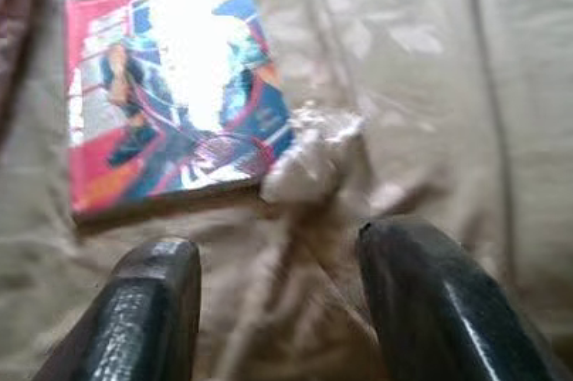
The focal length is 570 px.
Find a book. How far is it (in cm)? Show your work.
Location: (176, 106)
Edge pixels: (68, 110), (274, 69)
Span in the image = √((274 - 68)² + (110 - 69)²) = 210 px
Real span ≈ 15.2 cm
Depth = focal length · real span / span in the image = 570 · 15.2 / 210 = 41.3 cm
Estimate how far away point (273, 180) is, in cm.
34.8
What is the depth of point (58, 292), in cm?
35.6
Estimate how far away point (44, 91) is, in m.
0.433
